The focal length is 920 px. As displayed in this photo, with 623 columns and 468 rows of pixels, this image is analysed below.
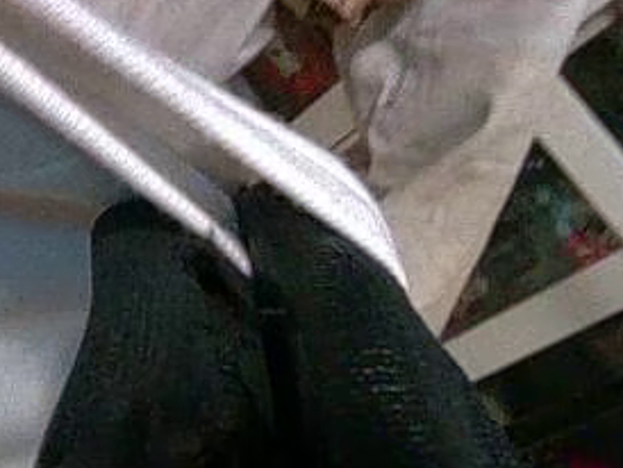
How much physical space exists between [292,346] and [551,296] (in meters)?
1.10

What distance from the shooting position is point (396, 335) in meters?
0.07

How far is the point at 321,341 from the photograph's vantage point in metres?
0.07

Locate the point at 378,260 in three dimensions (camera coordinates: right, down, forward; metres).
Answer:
(0.005, 0.002, 0.081)

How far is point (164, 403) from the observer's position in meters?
0.06

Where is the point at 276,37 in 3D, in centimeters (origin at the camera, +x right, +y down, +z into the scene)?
(-2.4, -12.9, 59.3)

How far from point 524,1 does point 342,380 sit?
0.45 metres

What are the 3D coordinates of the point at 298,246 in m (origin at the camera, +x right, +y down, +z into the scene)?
(-0.001, 0.001, 0.078)

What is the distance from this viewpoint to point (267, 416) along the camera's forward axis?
0.219 feet

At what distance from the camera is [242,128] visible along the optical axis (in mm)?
83

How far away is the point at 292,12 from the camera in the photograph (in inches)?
21.90

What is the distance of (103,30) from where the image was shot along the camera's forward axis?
0.08 meters

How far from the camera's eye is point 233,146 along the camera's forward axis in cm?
8.2

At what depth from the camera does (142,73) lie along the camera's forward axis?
0.258ft
